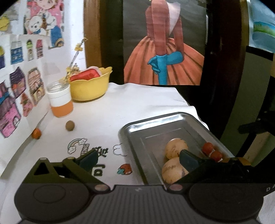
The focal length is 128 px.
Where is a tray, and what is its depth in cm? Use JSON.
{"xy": [130, 130], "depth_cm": 31.1}
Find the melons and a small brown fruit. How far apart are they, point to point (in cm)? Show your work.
Melons: at (175, 148), depth ~ 21.8 cm
Small brown fruit: at (70, 125), depth ~ 30.5 cm
Offset in the image plane ~ 25.2 cm
Depth offset = 30.5 - 21.8 = 8.7 cm
Straight-line distance = sqrt(offset in the image plane**2 + depth offset**2) = sqrt(25.2**2 + 8.7**2) = 26.7 cm
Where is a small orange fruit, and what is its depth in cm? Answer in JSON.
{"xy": [36, 133], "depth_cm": 25.8}
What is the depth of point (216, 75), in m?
0.840
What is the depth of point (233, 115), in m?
0.697
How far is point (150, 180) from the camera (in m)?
0.203
